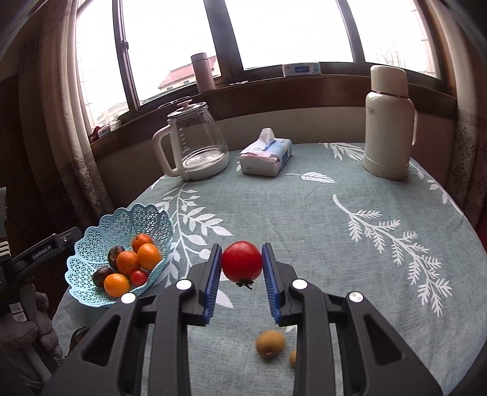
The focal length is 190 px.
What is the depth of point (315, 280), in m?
0.196
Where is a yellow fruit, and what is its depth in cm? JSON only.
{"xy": [269, 344], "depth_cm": 13.0}
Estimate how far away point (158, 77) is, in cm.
71.0
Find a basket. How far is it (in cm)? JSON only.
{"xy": [117, 228], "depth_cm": 31.0}
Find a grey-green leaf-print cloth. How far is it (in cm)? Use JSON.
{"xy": [398, 242], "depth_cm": 19.3}
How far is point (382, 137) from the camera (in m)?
0.291
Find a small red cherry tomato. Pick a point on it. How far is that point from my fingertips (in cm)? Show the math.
Where the fingertips would meet: pixel (243, 252), depth ≈ 12.9 cm
Small red cherry tomato: pixel (240, 259), depth ≈ 10.9 cm
Forward = object depth - fingertip depth = 10.9 - 12.9 = -2.0 cm
Right of the fingertips ≈ -0.2 cm
Down from the fingertips ≈ -0.2 cm
Straight-line distance = √(forward² + right² + down²) = √((-2.0)² + (-0.2)² + (-0.2)²) = 2.0 cm
